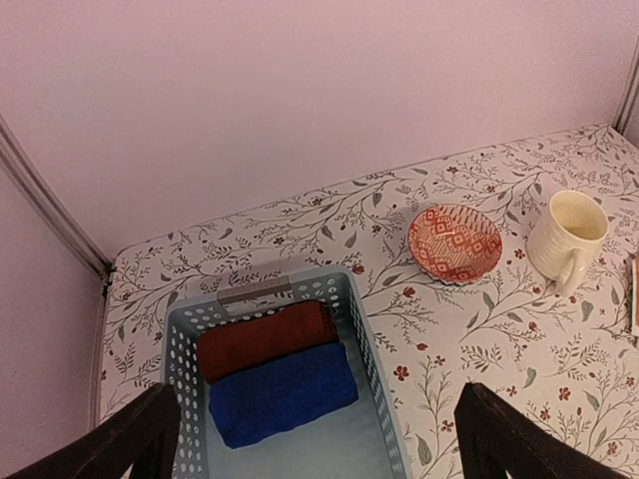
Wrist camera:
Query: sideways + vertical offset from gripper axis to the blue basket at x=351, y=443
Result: right 3.6 cm, down 23.7 cm
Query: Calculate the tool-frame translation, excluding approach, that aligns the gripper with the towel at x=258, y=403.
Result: left 5.5 cm, down 17.8 cm
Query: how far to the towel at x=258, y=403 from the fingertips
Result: about 22.7 cm
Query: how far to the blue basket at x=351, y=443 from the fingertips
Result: about 26.8 cm
